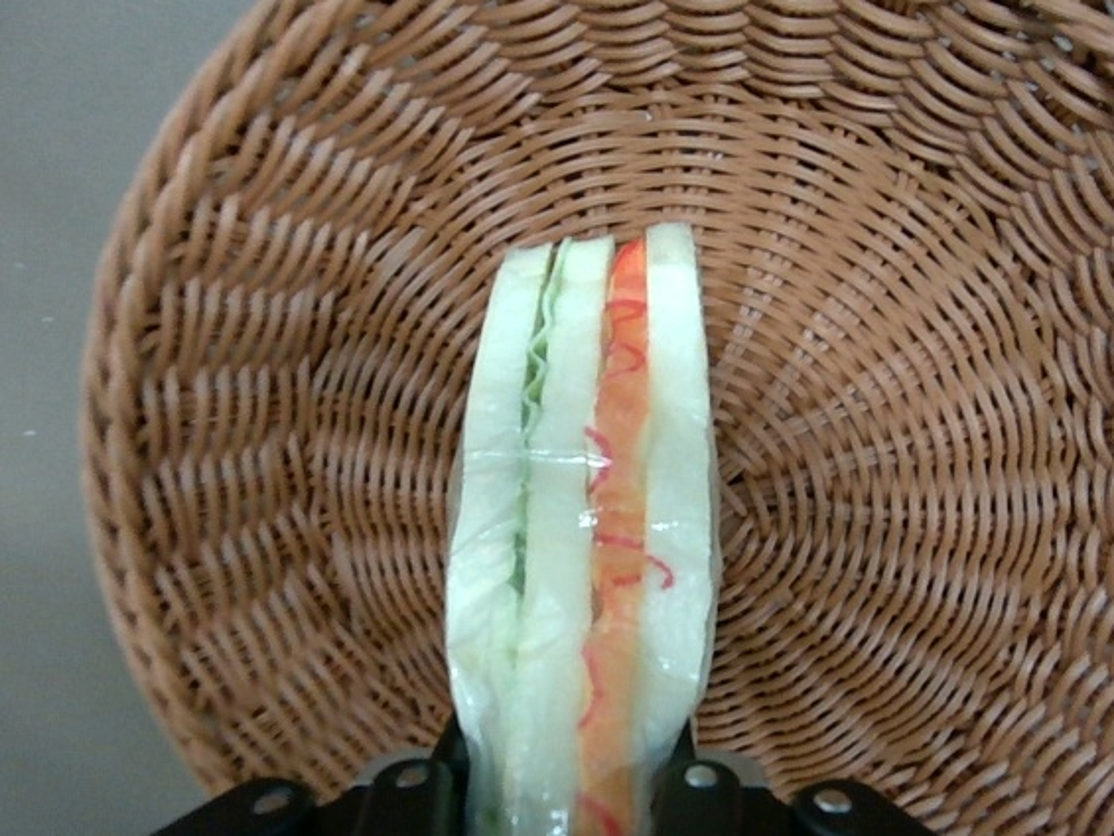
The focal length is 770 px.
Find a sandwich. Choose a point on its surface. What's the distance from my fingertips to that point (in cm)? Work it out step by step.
Where the fingertips would meet: at (579, 716), depth ≈ 16.3 cm
Sandwich: at (582, 582), depth ≈ 13.5 cm
Forward = object depth − fingertip depth = 13.5 − 16.3 = -2.8 cm
Right of the fingertips ≈ 0.3 cm
Down from the fingertips ≈ -3.3 cm
Distance = √(forward² + right² + down²) = √((-2.8)² + 0.3² + (-3.3)²) = 4.3 cm
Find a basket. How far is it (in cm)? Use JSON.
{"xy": [947, 440], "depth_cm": 20.3}
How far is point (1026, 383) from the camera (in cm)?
20.1
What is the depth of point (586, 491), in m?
0.141
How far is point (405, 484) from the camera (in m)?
0.224
